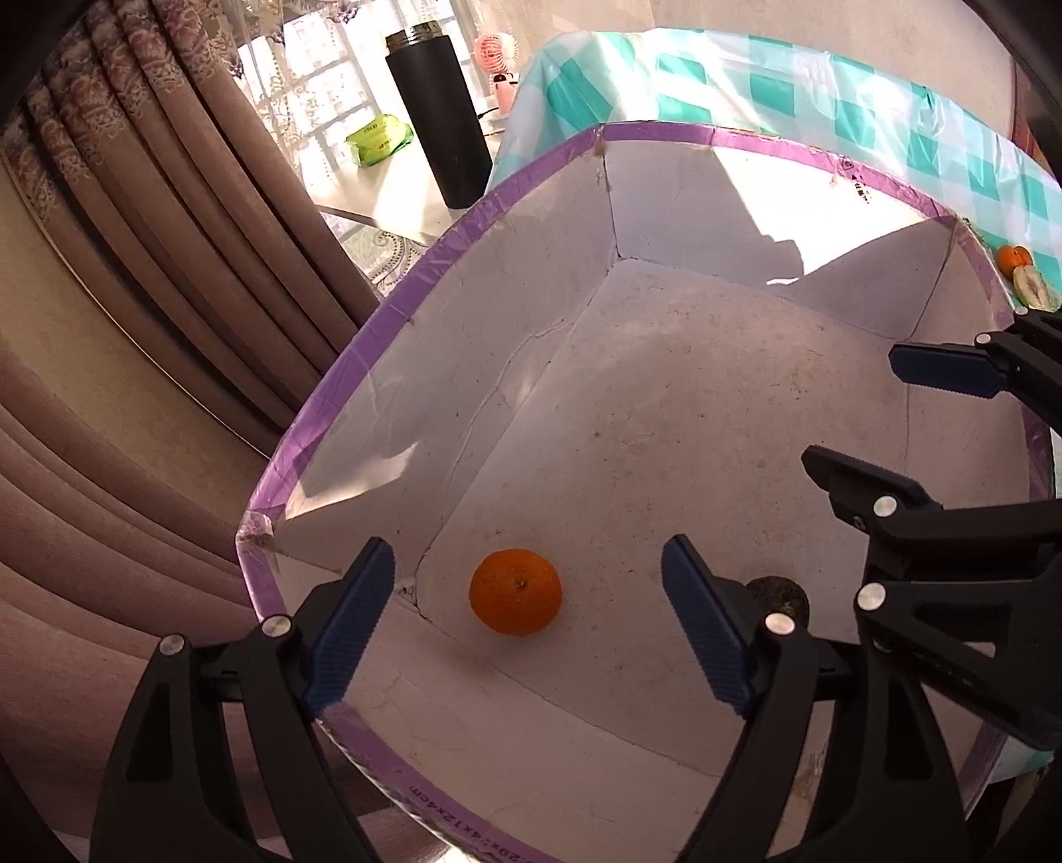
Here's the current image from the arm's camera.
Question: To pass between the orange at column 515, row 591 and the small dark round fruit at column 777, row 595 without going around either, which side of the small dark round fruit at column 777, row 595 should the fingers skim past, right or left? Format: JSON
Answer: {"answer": "left"}

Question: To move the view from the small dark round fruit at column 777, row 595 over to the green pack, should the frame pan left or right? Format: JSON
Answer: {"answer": "left"}

